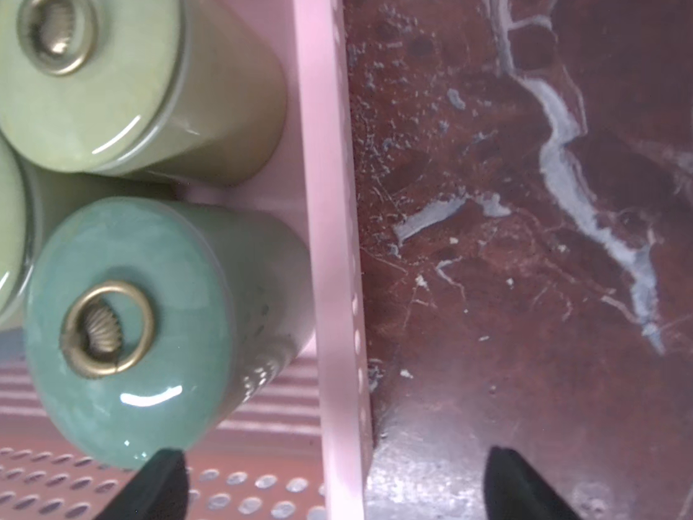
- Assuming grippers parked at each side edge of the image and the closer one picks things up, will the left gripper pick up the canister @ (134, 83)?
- Yes
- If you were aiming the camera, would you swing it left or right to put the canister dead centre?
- Left
